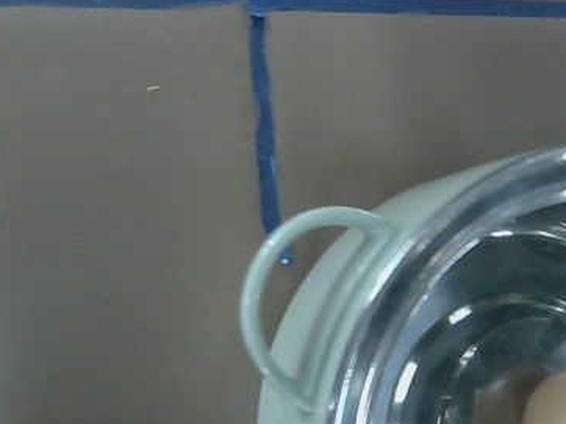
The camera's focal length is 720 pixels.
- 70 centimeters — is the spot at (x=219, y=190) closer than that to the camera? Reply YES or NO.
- YES
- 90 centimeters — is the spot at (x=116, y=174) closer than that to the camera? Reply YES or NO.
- YES
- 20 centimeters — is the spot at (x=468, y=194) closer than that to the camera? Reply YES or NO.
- NO
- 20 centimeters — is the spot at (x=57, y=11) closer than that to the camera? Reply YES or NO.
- NO
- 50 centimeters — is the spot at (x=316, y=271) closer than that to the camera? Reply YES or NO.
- YES
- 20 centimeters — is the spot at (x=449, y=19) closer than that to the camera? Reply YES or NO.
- NO
